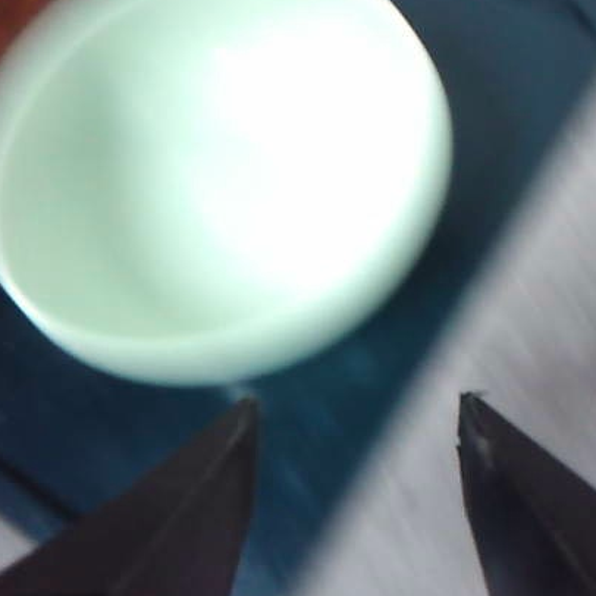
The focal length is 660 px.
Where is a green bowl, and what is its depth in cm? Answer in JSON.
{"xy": [207, 160], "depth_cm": 24.2}
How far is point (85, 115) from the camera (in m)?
0.221
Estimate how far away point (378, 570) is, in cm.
20.3
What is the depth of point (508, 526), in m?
0.093
